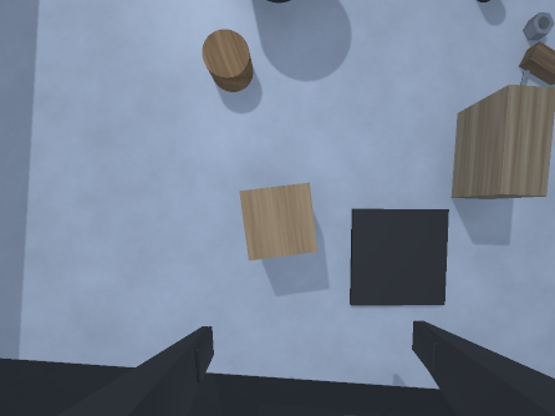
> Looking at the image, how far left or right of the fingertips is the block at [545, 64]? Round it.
24 centimeters right
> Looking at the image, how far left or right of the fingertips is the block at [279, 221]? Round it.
2 centimeters left
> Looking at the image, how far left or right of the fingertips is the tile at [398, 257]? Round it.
10 centimeters right
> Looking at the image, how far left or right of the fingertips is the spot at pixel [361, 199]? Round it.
6 centimeters right
